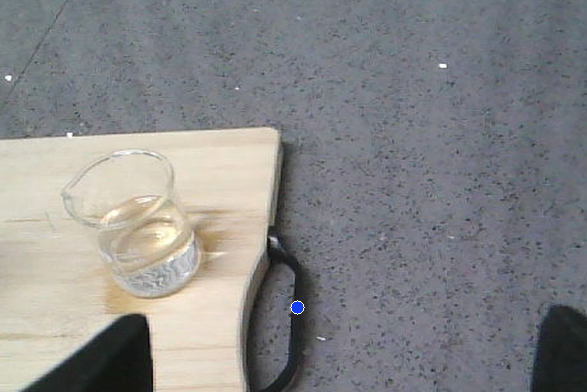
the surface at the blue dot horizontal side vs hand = left
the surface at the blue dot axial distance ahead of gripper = 177 mm
